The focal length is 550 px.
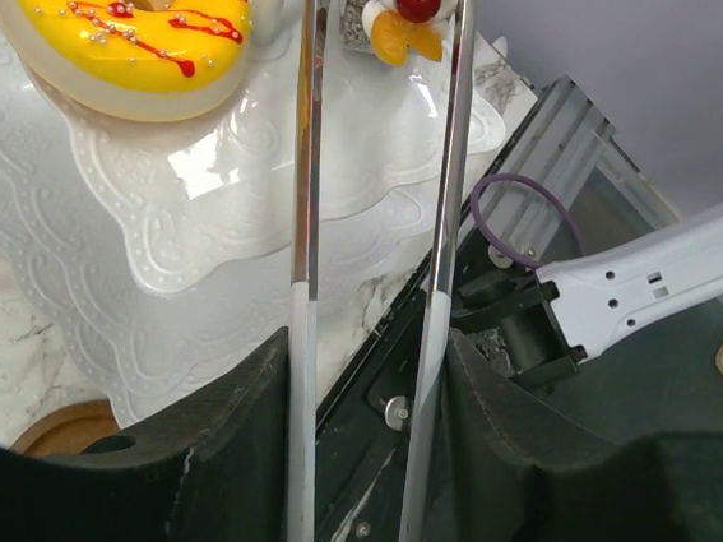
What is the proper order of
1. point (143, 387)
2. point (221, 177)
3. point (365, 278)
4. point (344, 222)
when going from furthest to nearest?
1. point (365, 278)
2. point (344, 222)
3. point (143, 387)
4. point (221, 177)

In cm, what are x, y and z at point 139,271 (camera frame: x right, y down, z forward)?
(-6.1, 0.0, 15.7)

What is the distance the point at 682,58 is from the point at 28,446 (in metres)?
0.620

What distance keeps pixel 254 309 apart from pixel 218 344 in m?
0.026

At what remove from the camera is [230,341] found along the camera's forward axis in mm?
285

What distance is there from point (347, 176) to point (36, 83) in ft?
0.306

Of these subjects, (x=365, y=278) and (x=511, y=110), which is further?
(x=511, y=110)

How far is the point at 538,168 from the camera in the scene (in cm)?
56.3

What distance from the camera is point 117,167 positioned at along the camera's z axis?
0.163 metres

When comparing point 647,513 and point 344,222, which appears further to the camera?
point 344,222

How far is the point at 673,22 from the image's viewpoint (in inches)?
18.92

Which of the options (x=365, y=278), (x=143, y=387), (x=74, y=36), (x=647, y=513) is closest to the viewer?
(x=647, y=513)

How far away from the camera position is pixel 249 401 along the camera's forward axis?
9.6cm

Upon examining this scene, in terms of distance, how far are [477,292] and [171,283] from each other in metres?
0.268

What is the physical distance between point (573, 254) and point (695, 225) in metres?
0.235

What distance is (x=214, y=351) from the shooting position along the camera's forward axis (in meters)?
0.282

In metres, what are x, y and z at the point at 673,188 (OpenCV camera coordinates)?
(0.368, -0.098, 0.625)

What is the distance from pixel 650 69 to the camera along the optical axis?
1.737ft

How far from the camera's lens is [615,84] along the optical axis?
1.857ft

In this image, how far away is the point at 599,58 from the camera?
0.552 m

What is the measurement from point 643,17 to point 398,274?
1.089ft

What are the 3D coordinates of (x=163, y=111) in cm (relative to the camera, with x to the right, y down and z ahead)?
(-5.6, -4.5, 16.0)

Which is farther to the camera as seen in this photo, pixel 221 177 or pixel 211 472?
pixel 221 177
